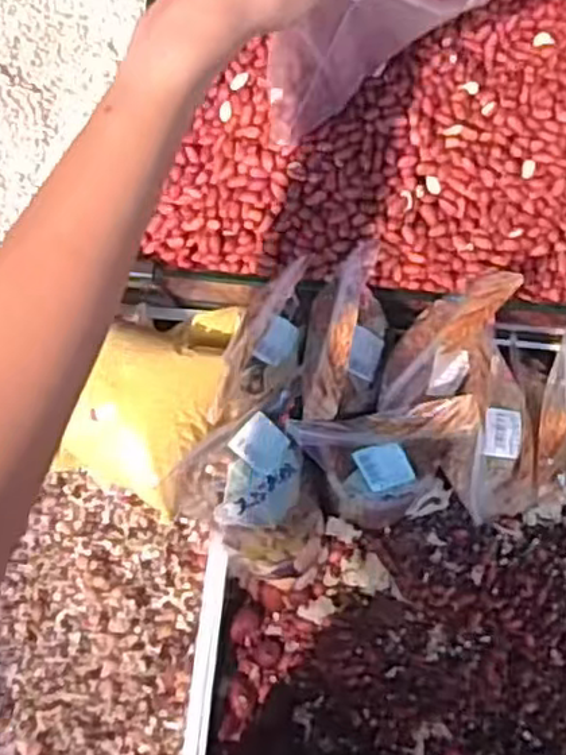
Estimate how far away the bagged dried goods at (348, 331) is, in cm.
54.9
